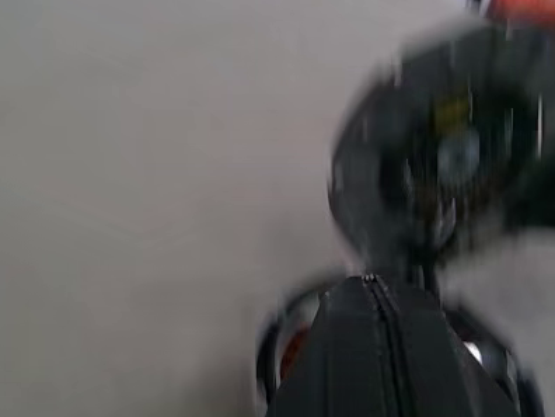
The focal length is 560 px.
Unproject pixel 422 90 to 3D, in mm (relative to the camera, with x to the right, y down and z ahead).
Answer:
(36, -29, 134)

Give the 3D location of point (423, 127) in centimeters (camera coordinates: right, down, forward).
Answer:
(3.7, -2.0, 13.6)

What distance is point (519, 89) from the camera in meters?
0.137

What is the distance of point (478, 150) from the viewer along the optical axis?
14.0cm

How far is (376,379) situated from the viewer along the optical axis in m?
0.062

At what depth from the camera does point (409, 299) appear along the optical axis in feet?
0.255

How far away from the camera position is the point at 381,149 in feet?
0.450

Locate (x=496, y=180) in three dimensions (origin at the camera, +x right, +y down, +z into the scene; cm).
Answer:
(5.9, -0.8, 14.5)

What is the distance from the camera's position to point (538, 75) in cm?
13.8

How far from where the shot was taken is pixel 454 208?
0.146 m

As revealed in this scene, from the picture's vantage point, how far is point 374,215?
0.145 m

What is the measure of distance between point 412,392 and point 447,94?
3.66 inches

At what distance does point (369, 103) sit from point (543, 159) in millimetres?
52

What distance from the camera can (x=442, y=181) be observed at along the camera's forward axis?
0.142m
